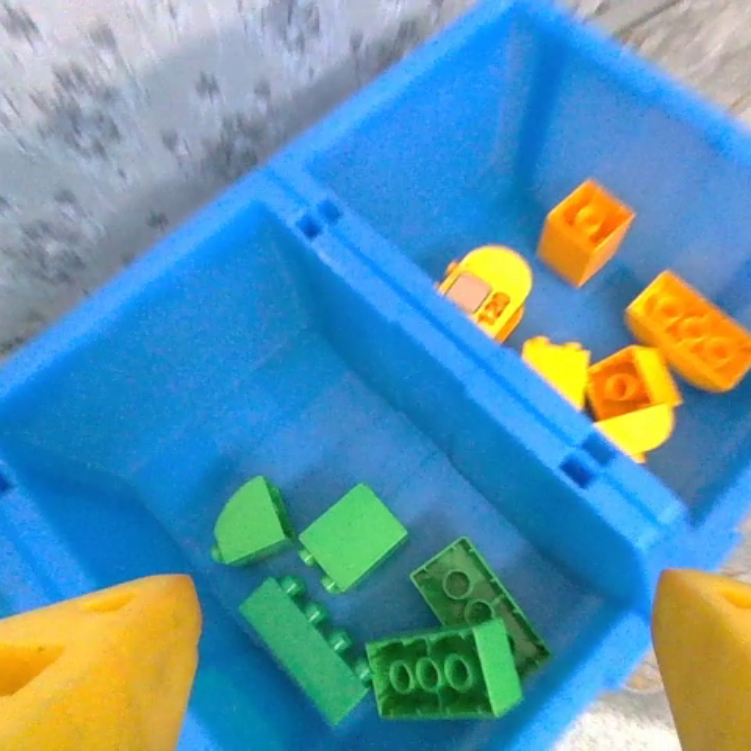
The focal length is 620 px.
### If this photo is mirrored horizontally, which side of the orange-yellow lego located at x=585, y=227 will the green studded plastic brick located at x=449, y=673 be on, right or left?
1) left
2) right
2)

### Looking at a see-through print of this image from the printed side, is the orange-yellow lego located at x=585, y=227 to the right or left of the green studded plastic brick located at x=449, y=673?
1) left
2) right
2)

